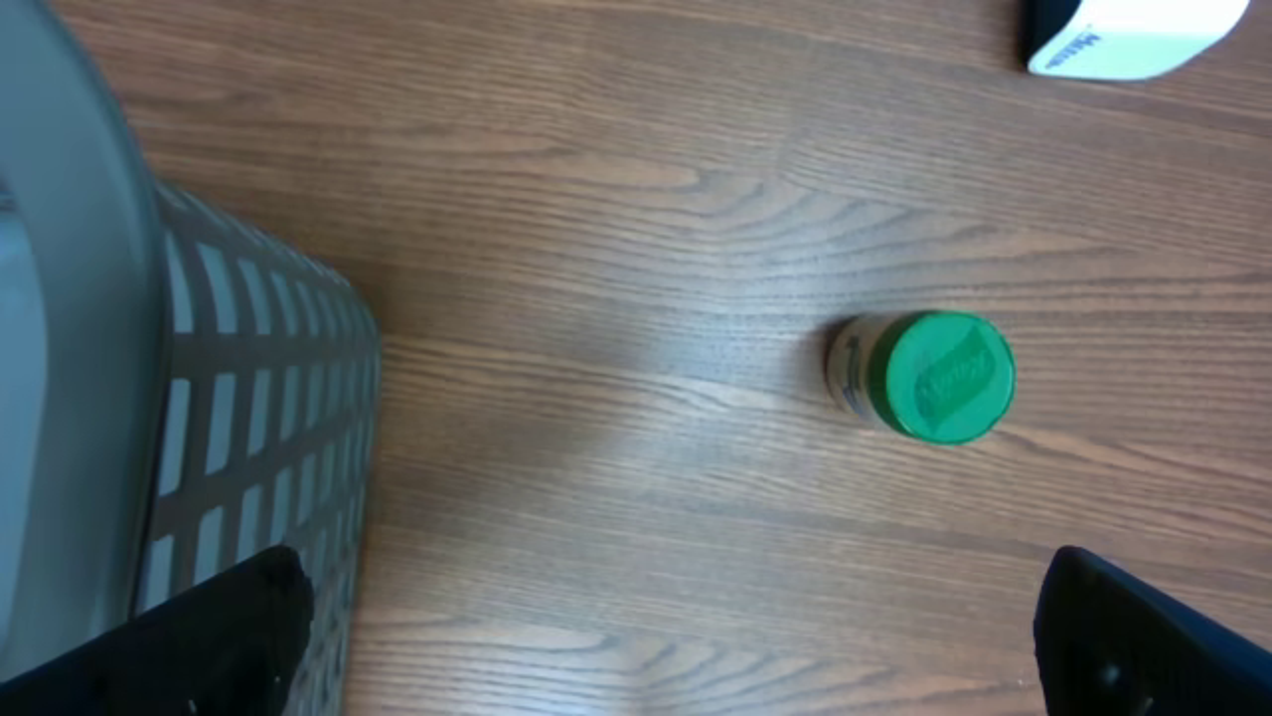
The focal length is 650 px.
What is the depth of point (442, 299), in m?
0.376
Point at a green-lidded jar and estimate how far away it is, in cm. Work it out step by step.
Location: (921, 366)
Edge pixels: (921, 313), (921, 438)
Span in pixels = 438 - 313 = 125 px
Actual span ≈ 6.0 cm
Depth = focal length · actual span / span in pixels = 650 · 6.0 / 125 = 31.2 cm
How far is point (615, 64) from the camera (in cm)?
37.5
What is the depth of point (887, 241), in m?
0.389
